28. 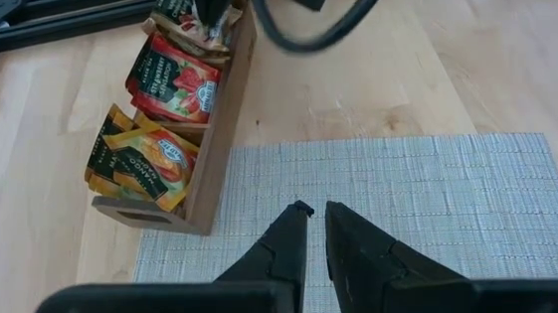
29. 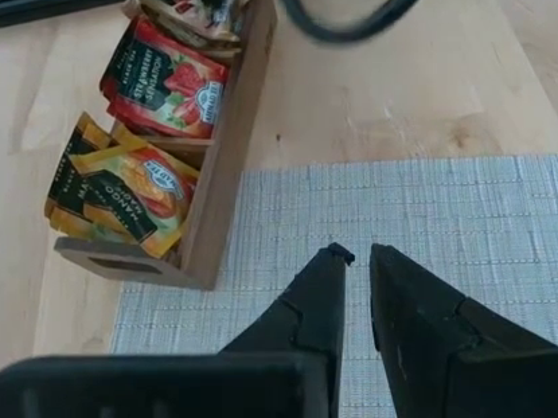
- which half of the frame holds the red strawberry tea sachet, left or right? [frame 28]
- left
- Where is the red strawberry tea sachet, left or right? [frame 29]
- left
